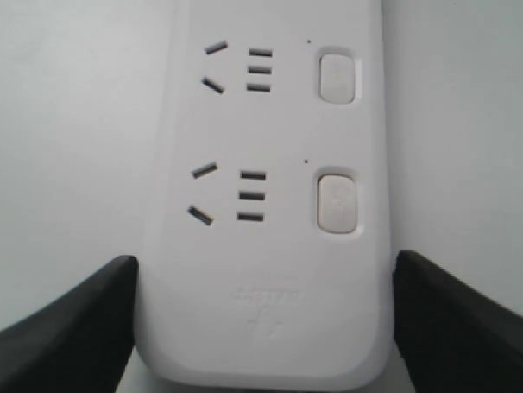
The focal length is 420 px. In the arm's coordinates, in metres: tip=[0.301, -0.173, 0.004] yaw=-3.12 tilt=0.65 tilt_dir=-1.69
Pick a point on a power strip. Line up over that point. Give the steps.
Power strip: pixel (263, 216)
Going straight down, the gripper lands at: (267, 301)
Offset right in the picture ~ -0.003 m
Offset up in the picture ~ 0.023 m
Picture right, in the arm's axes = (cos(yaw), sin(yaw)) = (cos(-3.12), sin(-3.12)) = (-1.000, -0.022)
Picture up, in the arm's axes = (-sin(yaw), cos(yaw)) = (0.022, -1.000)
Move = offset right * picture right + offset up * picture up = -0.003 * (-1.000, -0.022) + 0.023 * (0.022, -1.000) = (0.004, -0.023) m
Goal = tip + move = (0.301, -0.173) + (0.004, -0.023) = (0.305, -0.196) m
Distance to move = sqrt(0.004**2 + (-0.023)**2) = 0.023 m
Lined up before the move (within 0.02 m)? 0.023 >= 0.02, so no
